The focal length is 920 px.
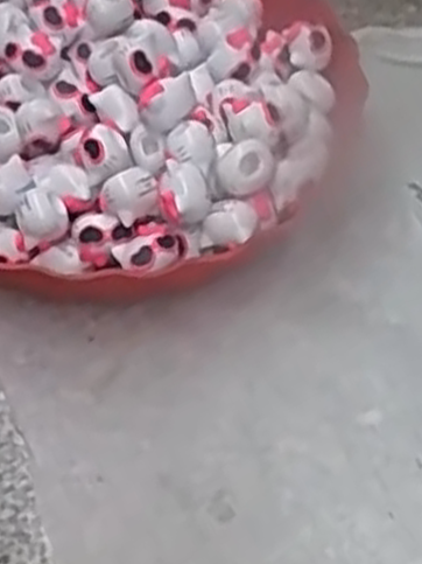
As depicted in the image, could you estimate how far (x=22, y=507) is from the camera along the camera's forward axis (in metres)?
0.36

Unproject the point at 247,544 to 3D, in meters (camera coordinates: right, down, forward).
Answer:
(0.014, 0.103, 0.352)

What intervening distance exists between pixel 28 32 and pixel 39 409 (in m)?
0.19

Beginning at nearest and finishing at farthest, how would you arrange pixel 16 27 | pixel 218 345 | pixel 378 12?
pixel 218 345, pixel 16 27, pixel 378 12

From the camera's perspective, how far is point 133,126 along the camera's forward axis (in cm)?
43.6

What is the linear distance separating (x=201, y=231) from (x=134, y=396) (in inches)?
3.06

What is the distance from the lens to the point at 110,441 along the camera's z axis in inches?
14.92

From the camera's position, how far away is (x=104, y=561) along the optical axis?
0.35 meters

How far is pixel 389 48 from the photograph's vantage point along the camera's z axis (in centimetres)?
52.4

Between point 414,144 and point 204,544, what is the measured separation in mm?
244

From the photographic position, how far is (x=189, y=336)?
16.24 inches

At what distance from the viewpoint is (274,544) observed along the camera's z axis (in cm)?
35.2

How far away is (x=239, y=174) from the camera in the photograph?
0.40 meters

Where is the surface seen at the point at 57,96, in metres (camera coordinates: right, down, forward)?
(-0.073, -0.088, 0.451)

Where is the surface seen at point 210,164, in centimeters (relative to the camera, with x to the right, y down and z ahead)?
(0.0, -5.2, 41.1)

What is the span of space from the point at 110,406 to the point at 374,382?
0.381 ft

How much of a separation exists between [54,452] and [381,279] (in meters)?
0.17

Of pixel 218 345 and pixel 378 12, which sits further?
pixel 378 12

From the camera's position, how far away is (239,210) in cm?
40.0

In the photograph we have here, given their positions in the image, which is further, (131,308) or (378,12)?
(378,12)

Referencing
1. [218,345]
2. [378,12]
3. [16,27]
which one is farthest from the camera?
[378,12]

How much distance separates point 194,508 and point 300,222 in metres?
0.15
